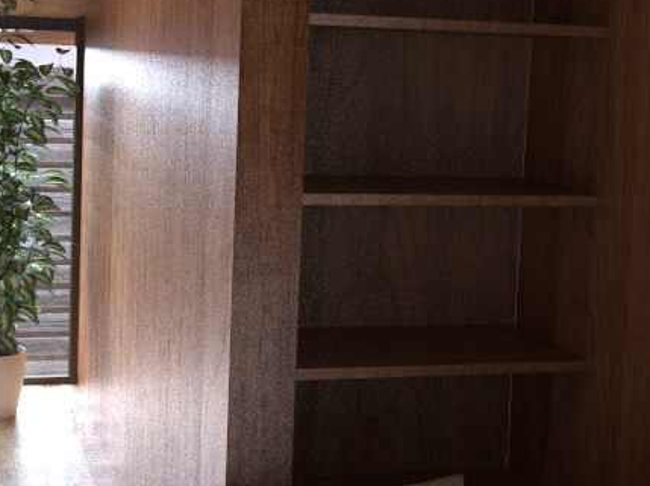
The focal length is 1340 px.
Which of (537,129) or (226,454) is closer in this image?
(226,454)

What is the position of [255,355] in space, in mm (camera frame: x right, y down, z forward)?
(-147, 236, 2849)

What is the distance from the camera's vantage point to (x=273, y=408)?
9.44ft

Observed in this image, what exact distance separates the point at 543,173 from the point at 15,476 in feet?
7.29

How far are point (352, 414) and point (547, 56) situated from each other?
1.01 meters

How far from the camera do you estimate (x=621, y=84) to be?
115 inches

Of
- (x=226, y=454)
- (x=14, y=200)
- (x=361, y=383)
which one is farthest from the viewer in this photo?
(x=14, y=200)

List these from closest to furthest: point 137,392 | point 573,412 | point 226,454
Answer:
point 226,454 → point 573,412 → point 137,392

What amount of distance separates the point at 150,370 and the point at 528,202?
1.37 meters

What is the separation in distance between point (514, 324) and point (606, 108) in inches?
27.7

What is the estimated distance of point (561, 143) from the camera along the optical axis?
321 cm

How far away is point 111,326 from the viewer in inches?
185

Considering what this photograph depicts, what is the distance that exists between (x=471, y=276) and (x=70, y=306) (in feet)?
9.06

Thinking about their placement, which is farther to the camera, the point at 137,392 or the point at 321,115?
the point at 137,392

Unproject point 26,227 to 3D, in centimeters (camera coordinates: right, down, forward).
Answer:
(-126, -6, 566)

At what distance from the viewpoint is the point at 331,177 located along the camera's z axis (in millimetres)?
3197

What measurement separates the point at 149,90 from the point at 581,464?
165 cm

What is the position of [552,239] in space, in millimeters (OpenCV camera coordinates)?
(551, -8, 3261)

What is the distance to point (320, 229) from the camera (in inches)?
130

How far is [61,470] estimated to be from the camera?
15.2 feet

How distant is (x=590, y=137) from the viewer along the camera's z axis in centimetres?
307

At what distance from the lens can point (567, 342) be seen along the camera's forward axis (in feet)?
10.5

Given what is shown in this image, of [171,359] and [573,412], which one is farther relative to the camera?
[171,359]
